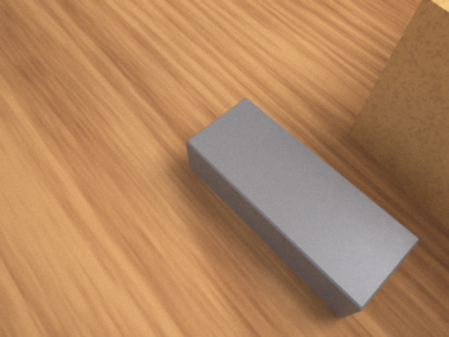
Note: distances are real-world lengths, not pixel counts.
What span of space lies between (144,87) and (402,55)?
19.7 cm

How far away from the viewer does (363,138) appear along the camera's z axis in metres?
0.273

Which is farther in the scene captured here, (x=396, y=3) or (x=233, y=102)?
(x=396, y=3)

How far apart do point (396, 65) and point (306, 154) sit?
0.075 meters

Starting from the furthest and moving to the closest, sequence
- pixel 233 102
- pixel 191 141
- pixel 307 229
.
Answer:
pixel 233 102 → pixel 191 141 → pixel 307 229

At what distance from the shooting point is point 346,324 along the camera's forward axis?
216 mm

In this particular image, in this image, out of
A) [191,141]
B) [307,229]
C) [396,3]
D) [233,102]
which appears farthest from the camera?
[396,3]

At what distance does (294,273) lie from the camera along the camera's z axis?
0.230 meters

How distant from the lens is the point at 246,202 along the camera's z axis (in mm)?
218

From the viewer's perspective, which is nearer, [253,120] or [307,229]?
[307,229]

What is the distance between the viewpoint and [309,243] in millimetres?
202

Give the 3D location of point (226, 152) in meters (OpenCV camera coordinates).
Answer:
(0.001, -0.010, 0.230)

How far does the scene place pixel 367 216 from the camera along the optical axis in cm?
21.0

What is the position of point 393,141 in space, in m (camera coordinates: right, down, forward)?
(0.117, -0.019, 0.248)

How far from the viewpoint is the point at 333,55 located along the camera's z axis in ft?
1.068

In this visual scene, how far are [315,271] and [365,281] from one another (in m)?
0.027

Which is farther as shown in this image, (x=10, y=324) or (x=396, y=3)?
(x=396, y=3)

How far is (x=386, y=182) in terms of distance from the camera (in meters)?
0.263

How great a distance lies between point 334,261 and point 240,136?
3.82 inches

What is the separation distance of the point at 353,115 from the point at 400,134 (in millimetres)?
59

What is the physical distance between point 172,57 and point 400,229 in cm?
23.2

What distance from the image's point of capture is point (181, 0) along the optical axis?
1.181 ft

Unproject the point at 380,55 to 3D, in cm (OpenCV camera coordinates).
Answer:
(14.3, -10.4, 32.6)
